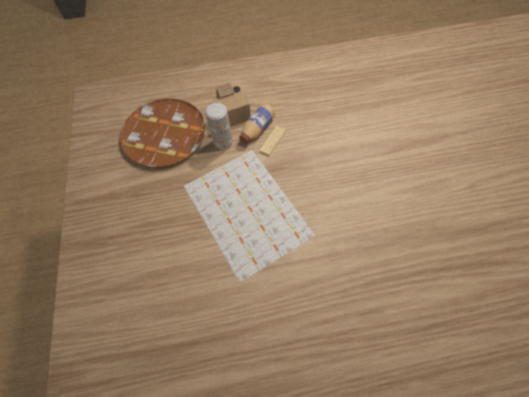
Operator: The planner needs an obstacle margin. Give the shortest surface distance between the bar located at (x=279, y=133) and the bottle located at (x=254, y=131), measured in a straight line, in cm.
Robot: Approx. 2.1 centimetres.
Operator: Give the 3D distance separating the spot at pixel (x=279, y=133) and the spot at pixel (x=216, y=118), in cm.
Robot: Approx. 20.3 centimetres.
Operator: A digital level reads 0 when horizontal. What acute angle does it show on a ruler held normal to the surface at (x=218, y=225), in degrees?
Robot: Approx. 90 degrees.
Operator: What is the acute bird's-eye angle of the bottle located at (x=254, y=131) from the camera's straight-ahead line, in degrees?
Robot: Approx. 36 degrees.
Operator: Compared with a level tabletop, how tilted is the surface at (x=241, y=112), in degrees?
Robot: Approx. 90 degrees.
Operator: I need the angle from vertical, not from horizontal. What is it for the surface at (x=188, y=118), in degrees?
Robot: Approx. 89 degrees.
